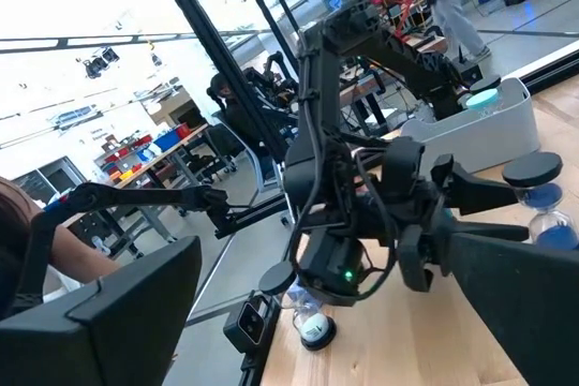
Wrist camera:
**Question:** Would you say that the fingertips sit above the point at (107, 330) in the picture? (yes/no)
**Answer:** Yes

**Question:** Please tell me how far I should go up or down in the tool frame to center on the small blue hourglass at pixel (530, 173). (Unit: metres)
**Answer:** Down by 0.040 metres

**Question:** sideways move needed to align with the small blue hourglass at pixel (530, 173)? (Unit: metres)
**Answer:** Right by 0.204 metres

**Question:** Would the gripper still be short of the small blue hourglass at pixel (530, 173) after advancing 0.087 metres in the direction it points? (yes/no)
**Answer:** Yes

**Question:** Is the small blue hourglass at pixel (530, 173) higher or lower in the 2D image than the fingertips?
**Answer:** Higher

